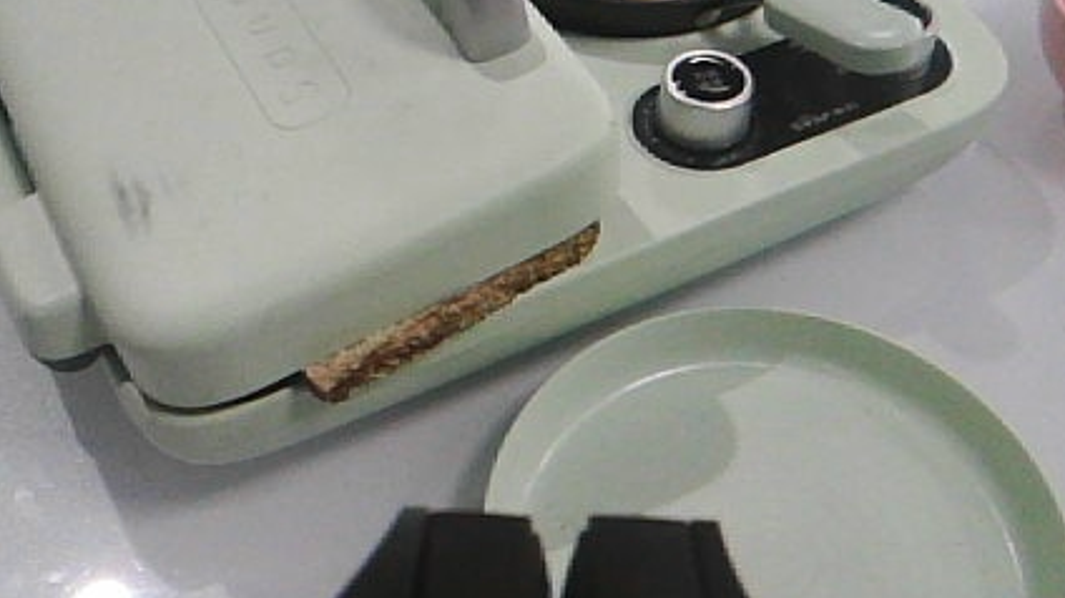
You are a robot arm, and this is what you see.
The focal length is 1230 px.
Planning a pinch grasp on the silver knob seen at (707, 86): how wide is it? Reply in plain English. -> Around 0.033 m across.
